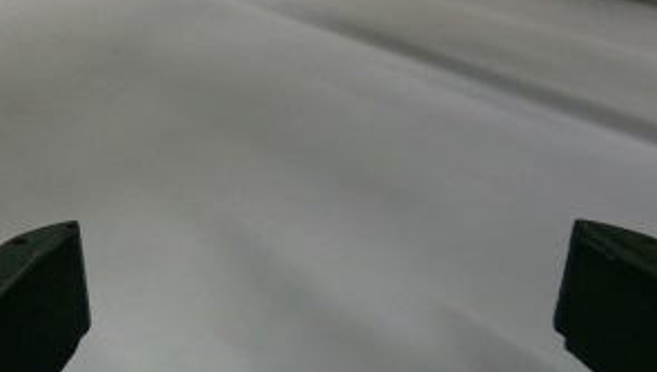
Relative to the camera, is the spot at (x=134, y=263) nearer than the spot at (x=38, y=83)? yes
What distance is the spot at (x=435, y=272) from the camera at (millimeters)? ~138 millimetres
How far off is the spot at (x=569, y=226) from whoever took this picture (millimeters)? ~144 millimetres
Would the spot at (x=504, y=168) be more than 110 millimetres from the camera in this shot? yes
